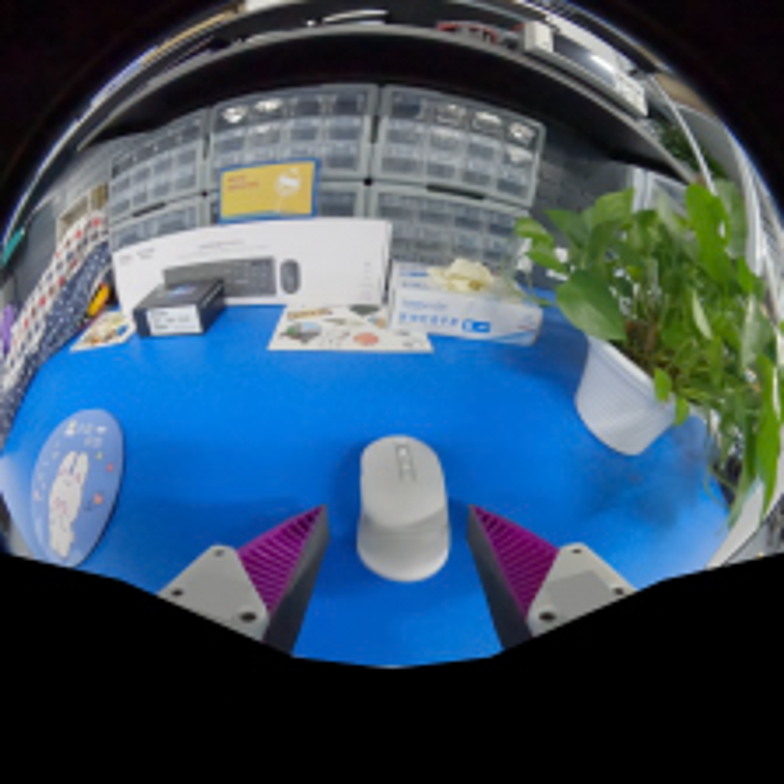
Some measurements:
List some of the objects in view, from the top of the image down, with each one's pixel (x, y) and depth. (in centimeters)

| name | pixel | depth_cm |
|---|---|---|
| yellow card | [288, 187] | 33.6 |
| clear plastic drawer cabinet | [334, 197] | 40.7 |
| clear plastic drawer cabinet | [428, 229] | 45.7 |
| white keyboard box | [344, 260] | 41.8 |
| small black box | [194, 306] | 34.4 |
| sticker sheet | [358, 327] | 41.8 |
| white computer mouse | [404, 526] | 17.6 |

